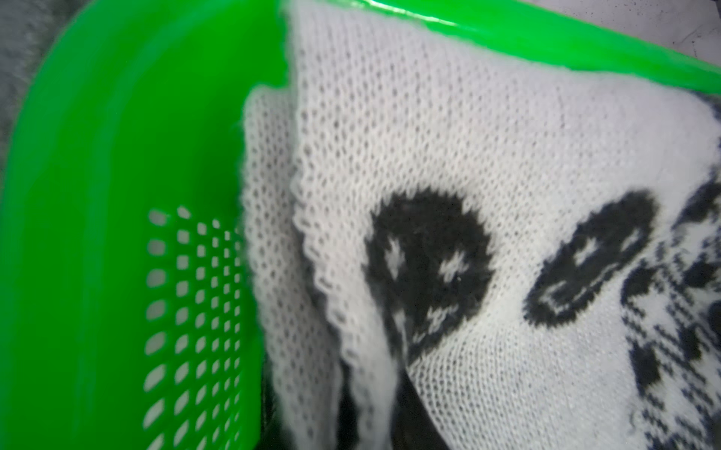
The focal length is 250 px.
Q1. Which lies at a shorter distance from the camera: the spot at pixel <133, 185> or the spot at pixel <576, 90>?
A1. spot at pixel <133, 185>

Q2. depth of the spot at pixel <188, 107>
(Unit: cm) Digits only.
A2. 7.2

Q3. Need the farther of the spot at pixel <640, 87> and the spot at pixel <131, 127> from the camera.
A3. spot at pixel <640, 87>

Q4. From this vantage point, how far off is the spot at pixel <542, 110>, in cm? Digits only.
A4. 8.1

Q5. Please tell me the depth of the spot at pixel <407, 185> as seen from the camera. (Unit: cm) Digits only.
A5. 6.9

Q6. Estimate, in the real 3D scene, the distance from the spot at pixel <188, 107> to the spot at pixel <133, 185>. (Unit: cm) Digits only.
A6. 2.5

